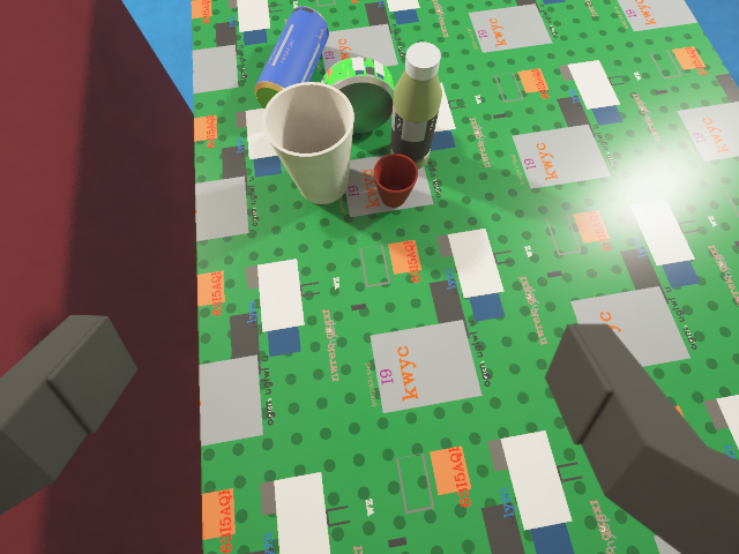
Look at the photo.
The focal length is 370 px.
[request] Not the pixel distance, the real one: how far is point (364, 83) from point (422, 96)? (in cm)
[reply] ~8 cm.
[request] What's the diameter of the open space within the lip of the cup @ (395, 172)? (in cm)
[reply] ~4 cm.
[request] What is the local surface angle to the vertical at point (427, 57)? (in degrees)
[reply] ~90 deg.
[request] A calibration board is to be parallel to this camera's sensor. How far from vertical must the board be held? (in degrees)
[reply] ~72 deg.
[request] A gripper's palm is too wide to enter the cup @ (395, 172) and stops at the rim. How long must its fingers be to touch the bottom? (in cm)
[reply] ~5 cm.
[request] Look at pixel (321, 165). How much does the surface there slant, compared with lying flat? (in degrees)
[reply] ~83 deg.
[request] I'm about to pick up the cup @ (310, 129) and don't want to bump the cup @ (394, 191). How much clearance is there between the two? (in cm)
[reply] ~3 cm.
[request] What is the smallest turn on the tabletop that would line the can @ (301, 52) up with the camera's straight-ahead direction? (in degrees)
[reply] ~19 deg.
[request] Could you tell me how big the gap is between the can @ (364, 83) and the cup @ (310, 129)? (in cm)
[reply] ~3 cm.
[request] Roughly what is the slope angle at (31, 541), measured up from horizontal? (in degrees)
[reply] ~90 deg.
